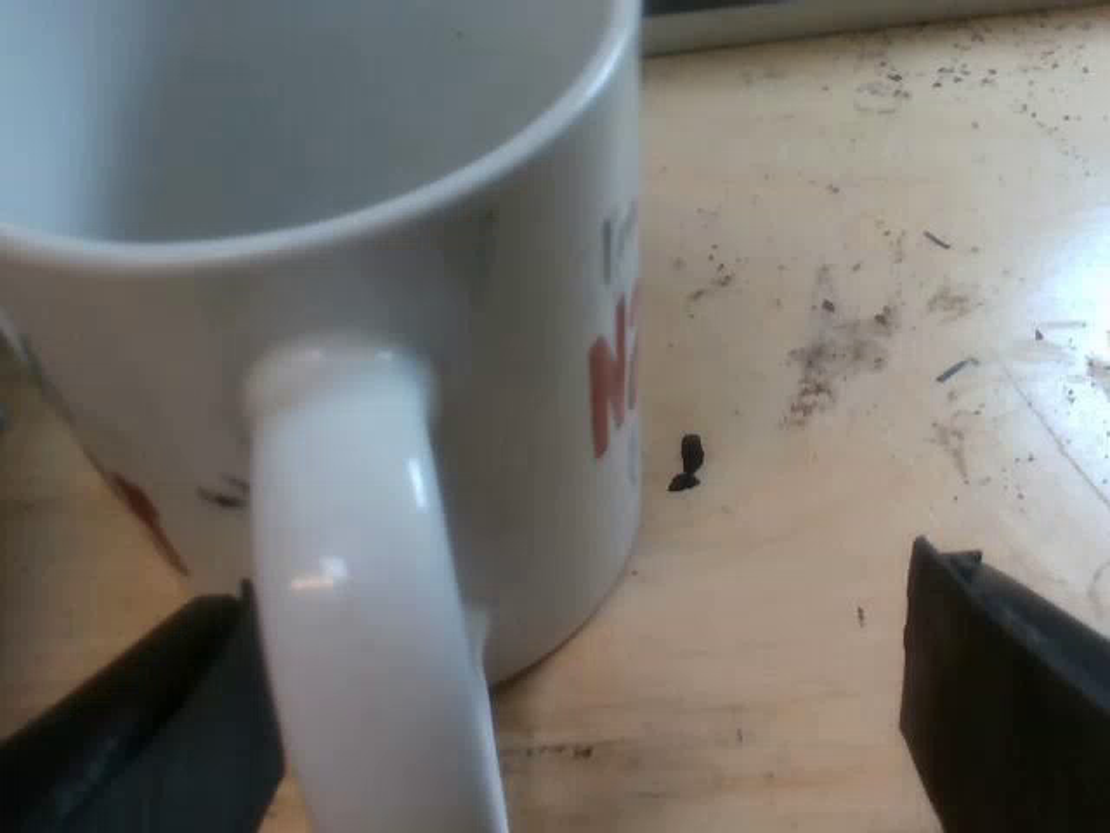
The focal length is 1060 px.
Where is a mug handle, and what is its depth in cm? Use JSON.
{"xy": [372, 658], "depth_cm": 8.8}
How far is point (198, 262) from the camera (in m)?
0.097
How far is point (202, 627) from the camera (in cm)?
9.1
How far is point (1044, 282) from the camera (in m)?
0.218
